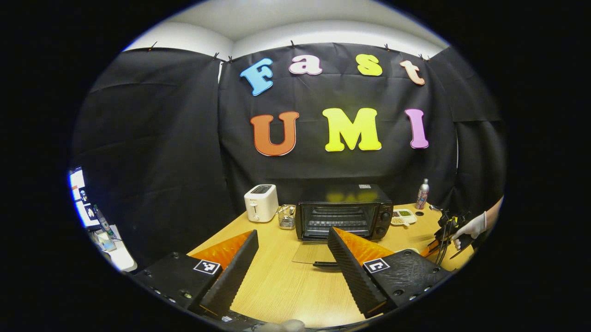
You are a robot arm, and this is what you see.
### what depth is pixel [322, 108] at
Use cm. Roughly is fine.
78 centimeters

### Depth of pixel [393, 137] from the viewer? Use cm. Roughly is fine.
70 centimeters

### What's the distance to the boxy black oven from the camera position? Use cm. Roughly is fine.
59 centimeters

